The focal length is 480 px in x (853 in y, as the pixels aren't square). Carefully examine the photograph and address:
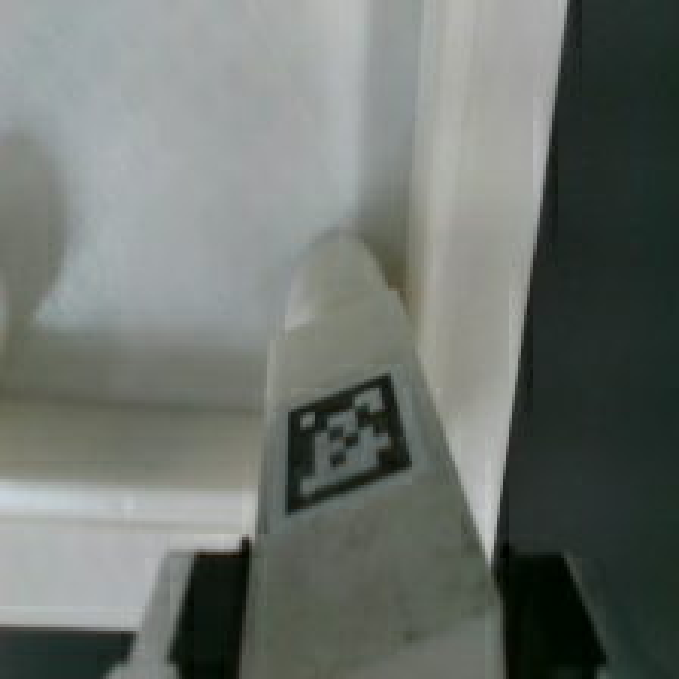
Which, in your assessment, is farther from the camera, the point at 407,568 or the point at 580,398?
the point at 580,398

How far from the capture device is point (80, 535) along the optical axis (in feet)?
0.430

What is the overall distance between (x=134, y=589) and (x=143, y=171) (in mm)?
66

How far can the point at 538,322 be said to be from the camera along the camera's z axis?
0.504ft

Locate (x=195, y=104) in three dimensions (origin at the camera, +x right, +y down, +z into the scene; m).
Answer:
(-0.040, -0.035, 0.130)

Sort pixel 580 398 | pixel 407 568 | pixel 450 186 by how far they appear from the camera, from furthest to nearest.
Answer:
pixel 580 398, pixel 450 186, pixel 407 568

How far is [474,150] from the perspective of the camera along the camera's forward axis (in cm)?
11.1

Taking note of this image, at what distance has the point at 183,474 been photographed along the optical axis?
131 millimetres

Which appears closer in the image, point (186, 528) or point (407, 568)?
point (407, 568)

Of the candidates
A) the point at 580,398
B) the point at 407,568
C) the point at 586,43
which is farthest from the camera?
the point at 580,398

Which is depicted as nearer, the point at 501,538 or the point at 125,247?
the point at 125,247

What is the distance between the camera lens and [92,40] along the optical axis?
12.5 cm

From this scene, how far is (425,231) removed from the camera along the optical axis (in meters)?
0.117

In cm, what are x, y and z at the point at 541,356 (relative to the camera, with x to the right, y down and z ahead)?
(6.4, 0.4, 15.6)

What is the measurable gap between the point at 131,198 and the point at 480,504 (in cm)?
10.9

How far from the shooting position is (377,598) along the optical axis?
6.1 cm

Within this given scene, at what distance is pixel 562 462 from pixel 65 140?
165 millimetres

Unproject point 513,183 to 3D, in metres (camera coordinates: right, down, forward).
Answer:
(0.040, -0.020, 0.113)

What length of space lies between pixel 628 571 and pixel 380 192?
0.417 ft

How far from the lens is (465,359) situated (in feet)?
0.404

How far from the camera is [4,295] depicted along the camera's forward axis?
0.452 feet

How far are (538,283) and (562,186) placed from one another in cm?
1.8

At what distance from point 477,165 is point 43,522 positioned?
0.125 m
